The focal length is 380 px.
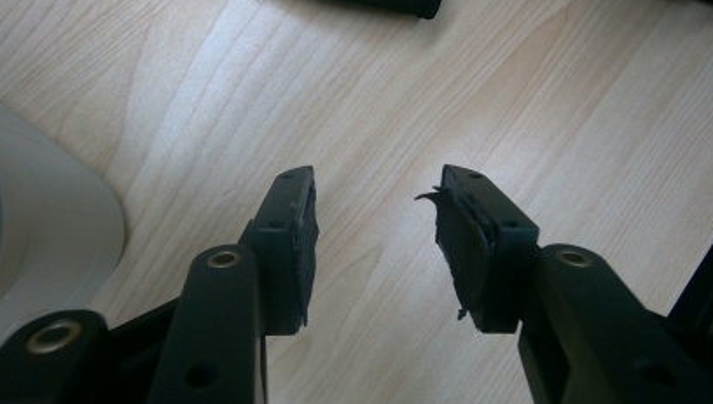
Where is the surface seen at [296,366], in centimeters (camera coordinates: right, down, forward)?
(-2.4, 6.6, 15.1)

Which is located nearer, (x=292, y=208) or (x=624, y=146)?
(x=292, y=208)

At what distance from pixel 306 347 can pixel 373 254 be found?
46mm

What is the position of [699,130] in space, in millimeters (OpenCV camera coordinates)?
(164, -34, 182)

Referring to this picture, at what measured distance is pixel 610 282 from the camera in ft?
0.226

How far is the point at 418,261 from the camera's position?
0.526ft

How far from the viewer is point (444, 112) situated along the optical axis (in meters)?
0.168

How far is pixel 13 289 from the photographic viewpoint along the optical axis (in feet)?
0.293

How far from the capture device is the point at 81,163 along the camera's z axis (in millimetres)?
142

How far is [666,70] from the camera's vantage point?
18.3cm

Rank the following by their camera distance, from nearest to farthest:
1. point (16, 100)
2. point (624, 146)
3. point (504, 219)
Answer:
1. point (504, 219)
2. point (16, 100)
3. point (624, 146)

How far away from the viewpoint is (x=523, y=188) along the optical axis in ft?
0.553

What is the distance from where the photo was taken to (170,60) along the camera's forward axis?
0.156 meters

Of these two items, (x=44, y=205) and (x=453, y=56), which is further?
(x=453, y=56)

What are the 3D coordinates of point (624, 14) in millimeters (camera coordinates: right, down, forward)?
(130, -91, 184)

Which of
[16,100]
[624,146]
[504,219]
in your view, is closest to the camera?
[504,219]

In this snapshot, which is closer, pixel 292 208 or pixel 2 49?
pixel 292 208

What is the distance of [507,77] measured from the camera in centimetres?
17.3

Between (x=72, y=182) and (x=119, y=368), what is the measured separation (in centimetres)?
8.2

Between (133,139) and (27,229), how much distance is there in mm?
74

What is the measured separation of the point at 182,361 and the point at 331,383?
113 mm

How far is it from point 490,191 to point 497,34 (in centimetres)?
11.5
